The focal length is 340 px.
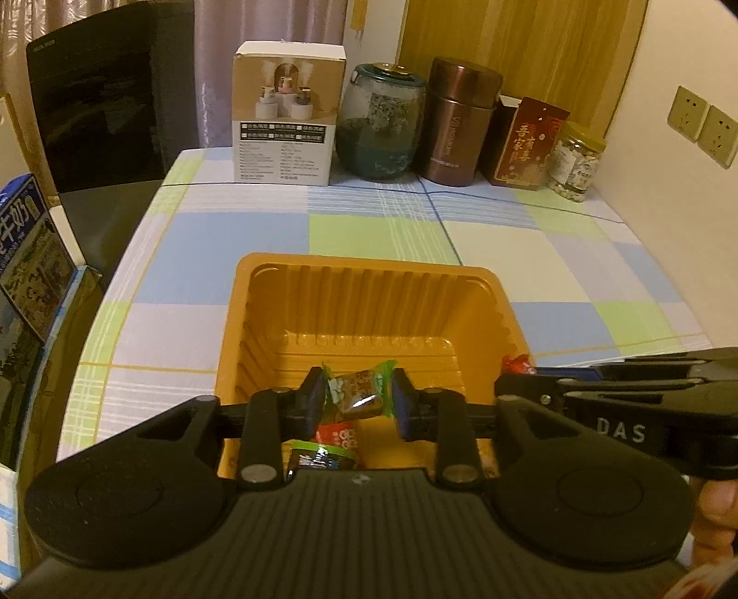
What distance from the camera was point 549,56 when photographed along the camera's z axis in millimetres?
444

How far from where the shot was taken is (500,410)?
0.086 meters

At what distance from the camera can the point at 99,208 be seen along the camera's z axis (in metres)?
0.598

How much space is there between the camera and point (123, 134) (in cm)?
49.8

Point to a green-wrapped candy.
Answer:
[357,392]

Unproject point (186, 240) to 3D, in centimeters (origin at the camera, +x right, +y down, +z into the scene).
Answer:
(-19.4, -5.7, 34.8)

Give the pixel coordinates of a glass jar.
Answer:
[380, 124]

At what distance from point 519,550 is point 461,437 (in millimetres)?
36

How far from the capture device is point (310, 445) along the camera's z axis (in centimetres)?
20.0

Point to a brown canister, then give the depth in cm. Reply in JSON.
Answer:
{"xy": [458, 122], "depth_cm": 44.6}

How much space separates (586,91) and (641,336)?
0.498 metres

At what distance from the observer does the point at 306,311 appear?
276 millimetres

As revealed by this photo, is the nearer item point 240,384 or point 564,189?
point 240,384

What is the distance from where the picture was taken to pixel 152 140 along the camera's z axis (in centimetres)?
52.6

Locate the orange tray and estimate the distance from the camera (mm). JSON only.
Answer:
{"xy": [364, 272], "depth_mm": 264}

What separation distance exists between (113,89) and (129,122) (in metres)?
0.080

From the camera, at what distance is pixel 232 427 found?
9.1 centimetres

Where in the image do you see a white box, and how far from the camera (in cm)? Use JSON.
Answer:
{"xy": [288, 112], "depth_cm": 37.3}

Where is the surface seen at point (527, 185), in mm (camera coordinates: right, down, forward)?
(303, -190, 547)

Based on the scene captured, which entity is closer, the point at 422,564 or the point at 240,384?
the point at 422,564

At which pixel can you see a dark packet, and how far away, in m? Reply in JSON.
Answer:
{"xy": [318, 458], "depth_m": 0.194}

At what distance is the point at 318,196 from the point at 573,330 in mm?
358
